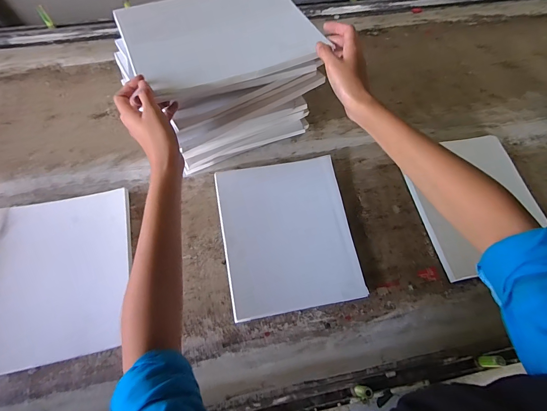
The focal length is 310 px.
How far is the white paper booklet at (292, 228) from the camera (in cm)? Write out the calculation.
Opposite edges: (277, 164), (302, 309)
True size ≈ 26.7 cm
Size in pixels = √((302 − 277)² + (309 − 164)²) = 147 px
Distance from the camera = focal length × true size / size in pixels = 310 × 26.7 / 147 = 56.3 cm
